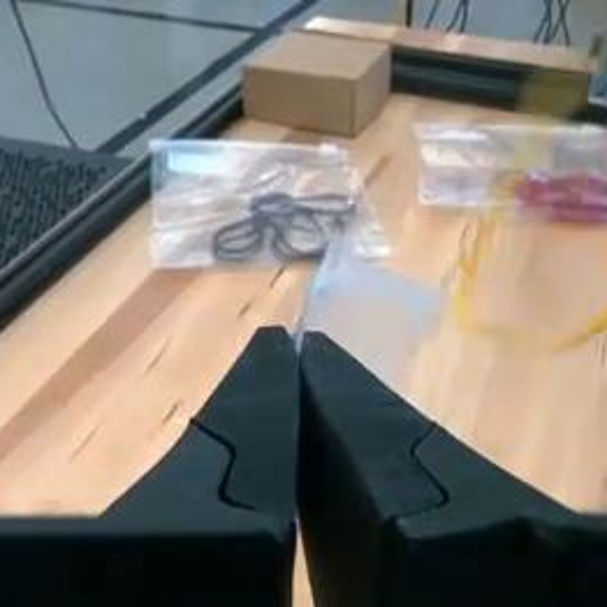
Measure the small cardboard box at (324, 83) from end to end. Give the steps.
Physical size ≈ 13.6 cm
Endpoints: (245, 72), (389, 92)
Apparent size = √((389 − 245)² + (92 − 72)²) = 145 px
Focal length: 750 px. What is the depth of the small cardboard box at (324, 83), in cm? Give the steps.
Distance from the camera = focal length × physical size / apparent size = 750 × 13.6 / 145 = 70.3 cm
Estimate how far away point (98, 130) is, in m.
2.482
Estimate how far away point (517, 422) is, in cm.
38.1
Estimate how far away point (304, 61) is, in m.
0.666
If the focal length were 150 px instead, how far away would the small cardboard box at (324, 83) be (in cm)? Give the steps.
Distance from the camera = focal length × physical size / apparent size = 150 × 13.6 / 145 = 14.1 cm
